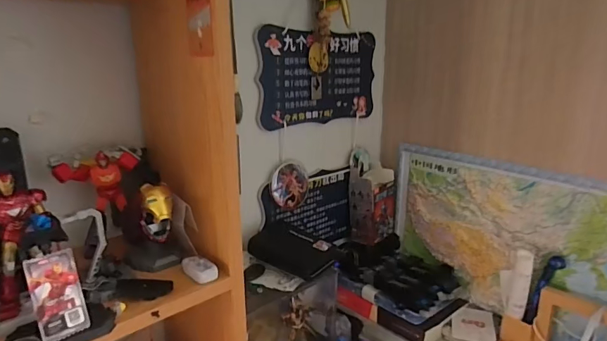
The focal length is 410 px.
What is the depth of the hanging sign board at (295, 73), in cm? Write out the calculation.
Opposite edges: (257, 77), (374, 77)
True size ≈ 18.3 cm
Apparent size = 374 - 257 = 117 px
Distance = focal length · true size / apparent size = 410 · 18.3 / 117 = 64.1 cm
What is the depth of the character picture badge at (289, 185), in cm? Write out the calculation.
Opposite edges: (288, 160), (288, 210)
True size ≈ 7.6 cm
Apparent size = 210 - 160 = 50 px
Distance = focal length · true size / apparent size = 410 · 7.6 / 50 = 62.3 cm
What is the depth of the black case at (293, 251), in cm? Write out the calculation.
Opposite edges: (254, 234), (328, 267)
True size ≈ 11.3 cm
Apparent size = √((328 - 254)² + (267 - 234)²) = 81 px
Distance = focal length · true size / apparent size = 410 · 11.3 / 81 = 57.2 cm
